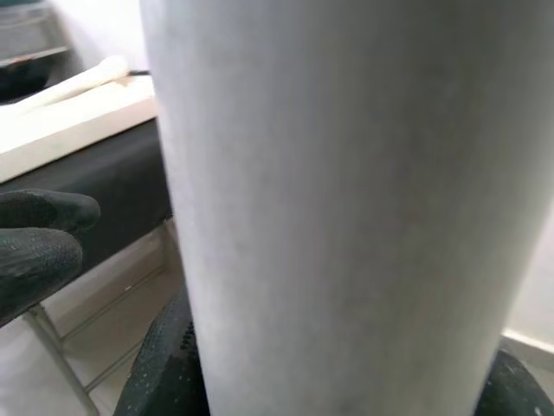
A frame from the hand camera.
Q1. Depth reading at the leg @ (x=329, y=199)?
A1. 62 mm.

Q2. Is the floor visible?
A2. Yes, it is.

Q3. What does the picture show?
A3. A large, smooth grey cylindrical surface fills most of the view, with dark gripper-like parts at the edges and a table with metal legs behind it on the left.

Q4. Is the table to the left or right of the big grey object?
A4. Left

